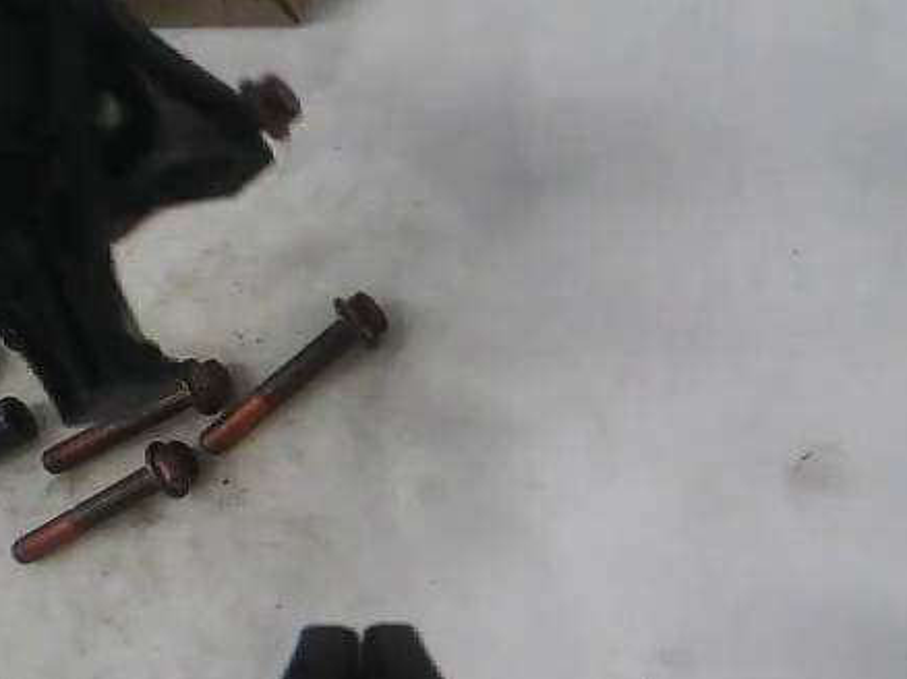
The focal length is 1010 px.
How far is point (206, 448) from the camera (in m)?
0.336
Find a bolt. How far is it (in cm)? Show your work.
Pixel: (361, 321)
Opposite edges: (228, 450), (376, 303)
Span in pixels = √((376 − 228)² + (450 − 303)²) = 209 px
True span ≈ 7.1 cm
Distance from the camera = focal length × true span ÷ span in pixels = 1010 × 7.1 ÷ 209 = 34.3 cm
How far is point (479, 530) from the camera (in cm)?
30.6
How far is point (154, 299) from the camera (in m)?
0.362
